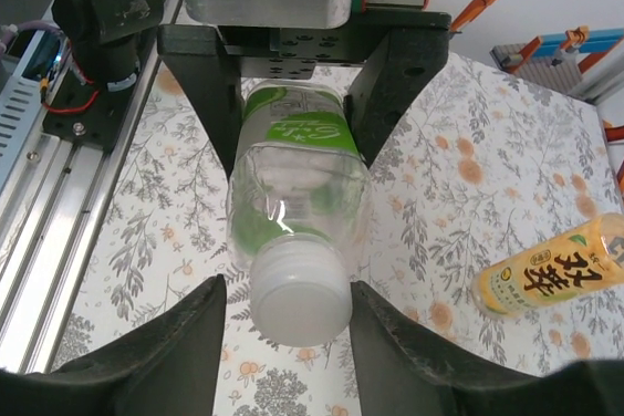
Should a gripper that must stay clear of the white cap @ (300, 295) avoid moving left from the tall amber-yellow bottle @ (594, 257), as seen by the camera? yes
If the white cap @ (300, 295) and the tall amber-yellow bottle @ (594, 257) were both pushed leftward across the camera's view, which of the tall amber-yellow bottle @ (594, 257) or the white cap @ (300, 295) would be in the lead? the white cap
